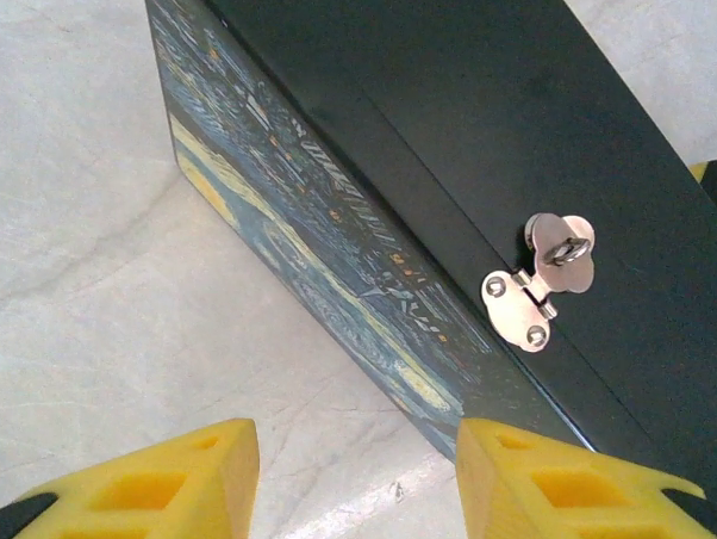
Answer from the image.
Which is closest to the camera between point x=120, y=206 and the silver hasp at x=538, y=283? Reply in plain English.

The silver hasp at x=538, y=283 is closer.

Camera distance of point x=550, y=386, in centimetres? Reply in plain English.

Somewhere near 11.5 centimeters.

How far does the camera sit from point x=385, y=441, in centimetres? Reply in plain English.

28.8 centimeters, roughly.

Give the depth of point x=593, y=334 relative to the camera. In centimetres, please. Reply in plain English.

Depth: 12.1 centimeters.

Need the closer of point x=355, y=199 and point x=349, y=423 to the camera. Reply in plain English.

Point x=355, y=199 sits closer.

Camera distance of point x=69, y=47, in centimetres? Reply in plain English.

The camera is 25.2 centimeters from point x=69, y=47.

